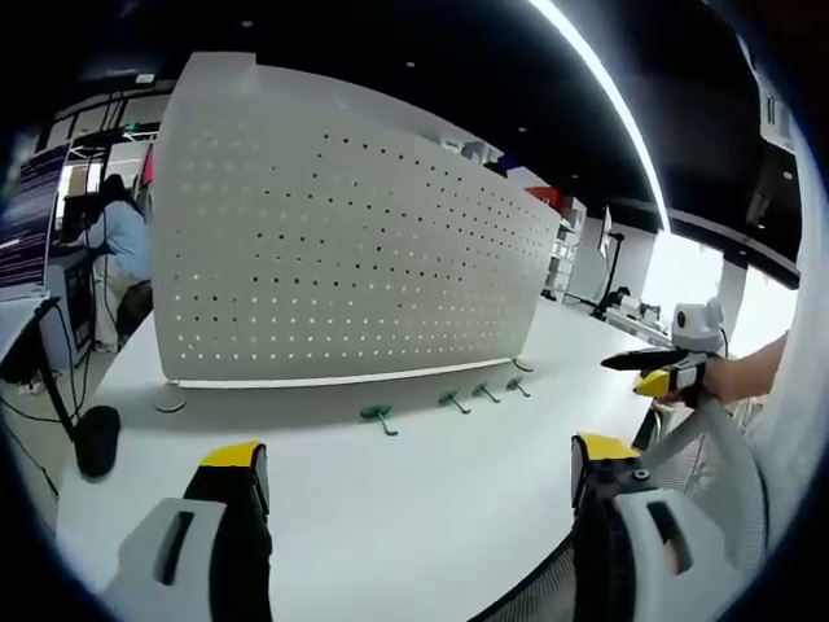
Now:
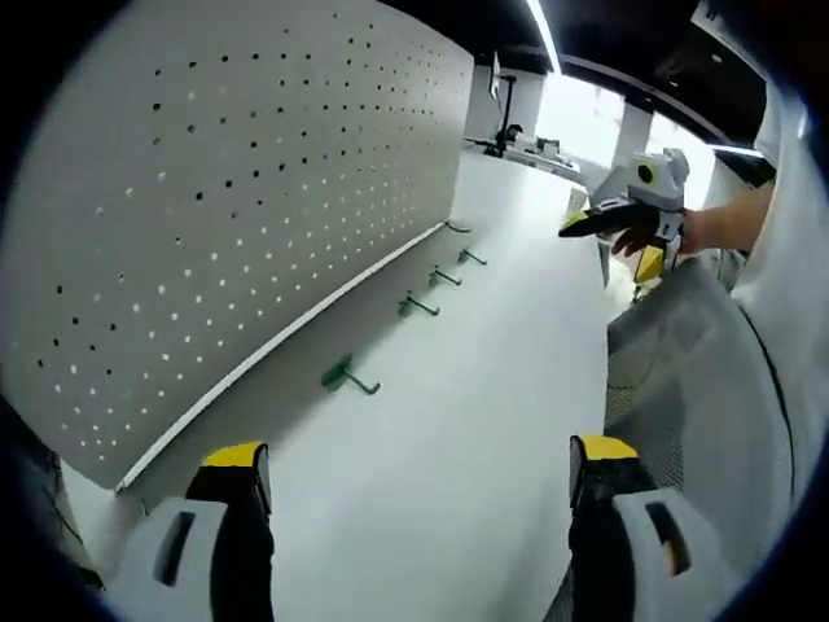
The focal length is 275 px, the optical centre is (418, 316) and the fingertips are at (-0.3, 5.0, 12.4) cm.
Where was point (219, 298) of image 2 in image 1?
[305, 329]
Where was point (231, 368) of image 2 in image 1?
[294, 377]
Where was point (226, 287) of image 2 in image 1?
[312, 324]
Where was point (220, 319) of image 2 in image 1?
[299, 342]
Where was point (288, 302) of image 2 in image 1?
[350, 360]
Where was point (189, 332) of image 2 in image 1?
[276, 335]
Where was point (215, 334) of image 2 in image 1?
[291, 349]
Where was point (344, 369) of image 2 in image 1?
[379, 413]
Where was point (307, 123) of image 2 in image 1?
[395, 242]
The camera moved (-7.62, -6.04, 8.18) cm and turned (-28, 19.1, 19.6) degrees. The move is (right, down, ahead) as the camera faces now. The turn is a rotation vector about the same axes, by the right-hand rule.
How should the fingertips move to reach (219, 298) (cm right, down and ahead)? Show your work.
Match in image 1: (305, 329)
Lens distortion: too large to triangulate
Estimated depth ≈ 18.9 cm
Right of the camera ≈ -17.0 cm
Down from the camera ≈ -1.5 cm
Offset = (right, down, depth) − fingertips = (-17.0, -1.5, 18.9) − (-0.3, 5.0, 12.4) = (-16.7, -6.5, 6.5) cm
If I closed now, would that point be between the fingertips? no
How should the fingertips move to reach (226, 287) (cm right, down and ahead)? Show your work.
Match in image 1: (312, 324)
Lens distortion: too large to triangulate
Estimated depth ≈ 19.1 cm
Right of the camera ≈ -16.4 cm
Down from the camera ≈ -2.5 cm
Offset = (right, down, depth) − fingertips = (-16.4, -2.5, 19.1) − (-0.3, 5.0, 12.4) = (-16.1, -7.5, 6.7) cm
If I closed now, would that point be between the fingertips? no
